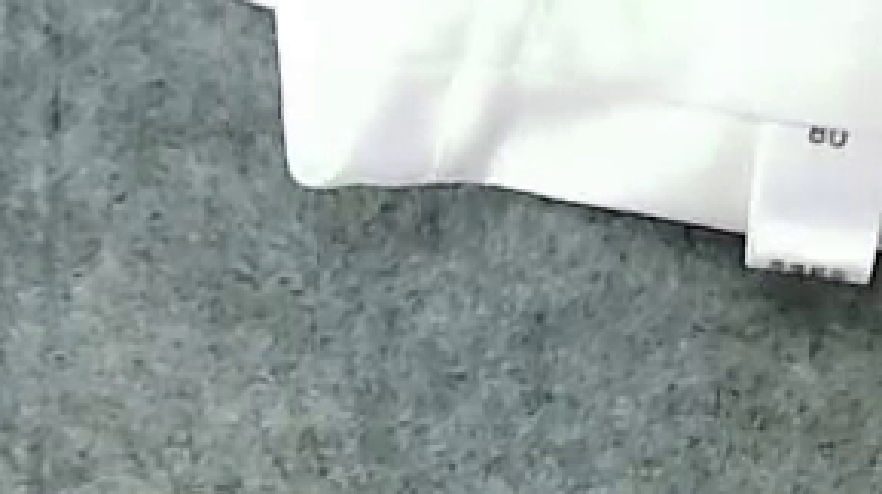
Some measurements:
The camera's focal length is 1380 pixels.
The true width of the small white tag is 16 millimeters.
